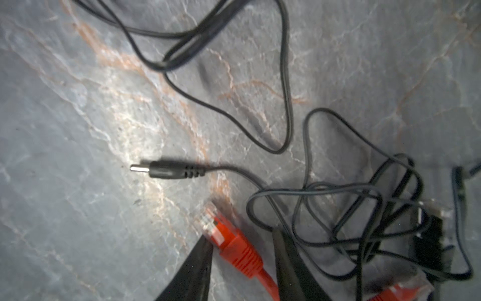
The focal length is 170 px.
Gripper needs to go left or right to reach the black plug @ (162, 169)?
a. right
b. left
b

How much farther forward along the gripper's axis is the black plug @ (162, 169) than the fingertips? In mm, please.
9 mm

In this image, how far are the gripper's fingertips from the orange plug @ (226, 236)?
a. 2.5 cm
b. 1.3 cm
b

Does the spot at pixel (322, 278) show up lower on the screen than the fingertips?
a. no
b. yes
b

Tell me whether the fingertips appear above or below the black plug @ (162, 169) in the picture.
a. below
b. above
a

